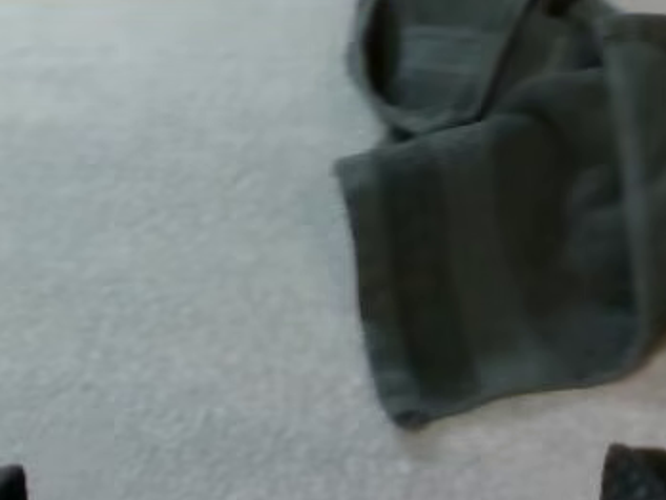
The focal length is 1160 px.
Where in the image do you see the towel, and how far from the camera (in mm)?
(561,199), 540 mm

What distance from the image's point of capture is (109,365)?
0.560 meters

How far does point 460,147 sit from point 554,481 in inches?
6.34

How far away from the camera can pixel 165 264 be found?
60.2 cm

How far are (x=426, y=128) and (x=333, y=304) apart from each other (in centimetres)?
10.1

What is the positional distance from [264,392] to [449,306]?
0.308ft

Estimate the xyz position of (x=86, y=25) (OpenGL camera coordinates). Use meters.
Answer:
(-0.163, 0.149, -0.766)

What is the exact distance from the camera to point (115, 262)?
0.609 m

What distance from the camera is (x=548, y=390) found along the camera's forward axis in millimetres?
507

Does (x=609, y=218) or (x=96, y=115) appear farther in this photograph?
(x=96, y=115)

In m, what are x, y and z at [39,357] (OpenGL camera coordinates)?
(-0.147, -0.054, -0.571)

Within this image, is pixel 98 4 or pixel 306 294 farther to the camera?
pixel 98 4

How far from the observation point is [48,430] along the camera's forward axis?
0.538 metres

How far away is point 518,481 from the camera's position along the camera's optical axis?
47.9cm

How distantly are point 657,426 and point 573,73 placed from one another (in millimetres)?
167

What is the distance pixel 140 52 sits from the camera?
28.94 inches

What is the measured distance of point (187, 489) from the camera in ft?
1.650
